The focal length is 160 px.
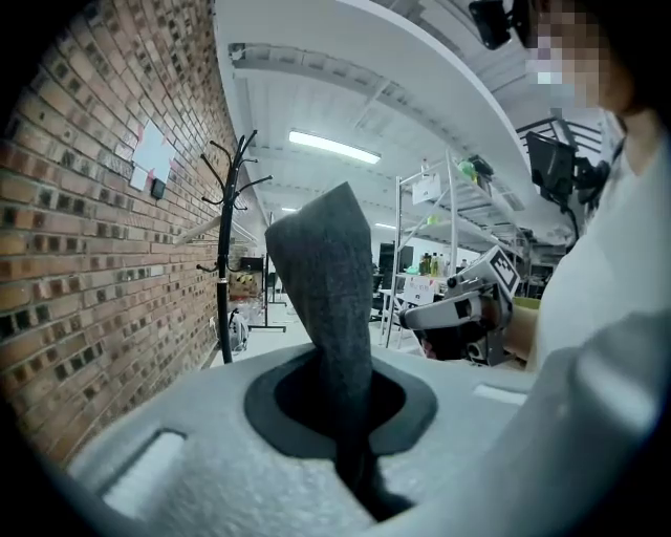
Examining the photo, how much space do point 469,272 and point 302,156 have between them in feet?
10.158

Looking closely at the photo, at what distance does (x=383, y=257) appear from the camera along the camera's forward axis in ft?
14.622

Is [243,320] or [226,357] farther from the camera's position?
[243,320]

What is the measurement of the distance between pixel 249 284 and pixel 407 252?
4.235m

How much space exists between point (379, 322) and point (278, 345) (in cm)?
183.6

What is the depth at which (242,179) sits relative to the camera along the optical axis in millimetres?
2030

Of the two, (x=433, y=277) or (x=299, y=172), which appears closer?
(x=433, y=277)

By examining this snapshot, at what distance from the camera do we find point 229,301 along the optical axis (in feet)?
6.404

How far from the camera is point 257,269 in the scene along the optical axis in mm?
2517

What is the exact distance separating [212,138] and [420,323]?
1728mm

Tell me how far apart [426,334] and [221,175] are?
1.981 metres

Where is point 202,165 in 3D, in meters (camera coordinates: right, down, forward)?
(-1.032, -0.788, 0.885)

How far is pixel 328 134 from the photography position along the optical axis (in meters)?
1.913

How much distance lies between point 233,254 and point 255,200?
68.97 inches

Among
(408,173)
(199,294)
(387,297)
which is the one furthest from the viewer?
(408,173)

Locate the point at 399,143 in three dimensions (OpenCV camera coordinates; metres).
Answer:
(0.941, -1.814, 1.885)

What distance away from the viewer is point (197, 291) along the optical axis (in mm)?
1093

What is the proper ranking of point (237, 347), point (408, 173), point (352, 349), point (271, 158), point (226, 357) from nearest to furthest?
point (352, 349)
point (226, 357)
point (237, 347)
point (271, 158)
point (408, 173)

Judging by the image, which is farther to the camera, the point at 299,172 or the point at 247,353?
the point at 299,172

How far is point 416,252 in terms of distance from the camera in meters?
4.561

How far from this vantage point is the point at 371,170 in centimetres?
279.7

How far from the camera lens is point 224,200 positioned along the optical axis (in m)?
0.632

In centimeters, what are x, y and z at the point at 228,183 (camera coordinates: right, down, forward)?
(-52.8, -40.9, 63.5)
